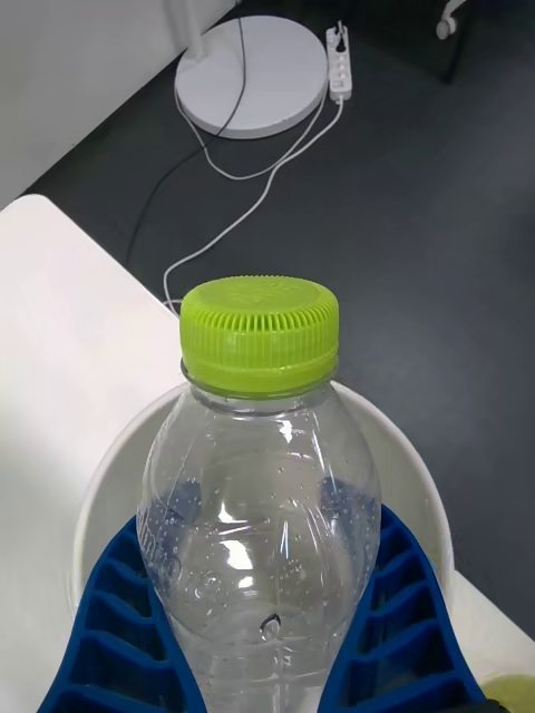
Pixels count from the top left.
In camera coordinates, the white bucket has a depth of 254 mm.
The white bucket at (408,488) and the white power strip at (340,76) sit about 1691 mm from each other.
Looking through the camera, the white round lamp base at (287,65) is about 1577 mm away.
